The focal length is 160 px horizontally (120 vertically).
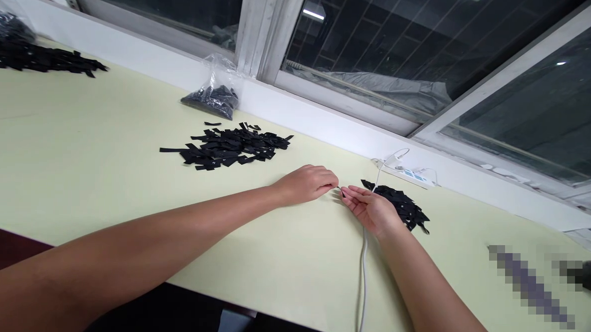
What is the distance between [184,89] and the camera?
56.2 cm

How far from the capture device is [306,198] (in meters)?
0.291

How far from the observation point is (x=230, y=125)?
0.505m

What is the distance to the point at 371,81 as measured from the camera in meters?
0.718

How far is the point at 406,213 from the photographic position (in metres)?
0.425

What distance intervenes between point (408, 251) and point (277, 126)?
62.3cm

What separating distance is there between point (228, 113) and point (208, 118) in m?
0.068

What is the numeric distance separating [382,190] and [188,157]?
0.506 m

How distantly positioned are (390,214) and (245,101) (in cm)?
64.7

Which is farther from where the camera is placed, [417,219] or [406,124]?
[406,124]

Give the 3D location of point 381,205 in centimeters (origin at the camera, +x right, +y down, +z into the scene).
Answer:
(16.2, 9.8, 30.7)

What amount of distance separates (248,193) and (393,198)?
15.39 inches

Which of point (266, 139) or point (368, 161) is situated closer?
point (266, 139)

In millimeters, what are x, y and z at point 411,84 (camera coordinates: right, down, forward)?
(513, -484, 687)

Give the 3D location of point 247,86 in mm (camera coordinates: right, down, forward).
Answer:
(-172, -376, 553)

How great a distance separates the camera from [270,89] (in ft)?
1.846

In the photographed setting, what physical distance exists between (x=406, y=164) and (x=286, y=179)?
608mm

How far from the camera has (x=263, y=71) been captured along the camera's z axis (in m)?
0.601

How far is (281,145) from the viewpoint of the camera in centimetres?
49.8

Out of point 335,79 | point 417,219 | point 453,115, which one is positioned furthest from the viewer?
point 335,79

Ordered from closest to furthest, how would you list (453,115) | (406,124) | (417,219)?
1. (417,219)
2. (453,115)
3. (406,124)

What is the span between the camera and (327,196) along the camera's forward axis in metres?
0.398

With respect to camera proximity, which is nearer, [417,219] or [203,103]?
[417,219]
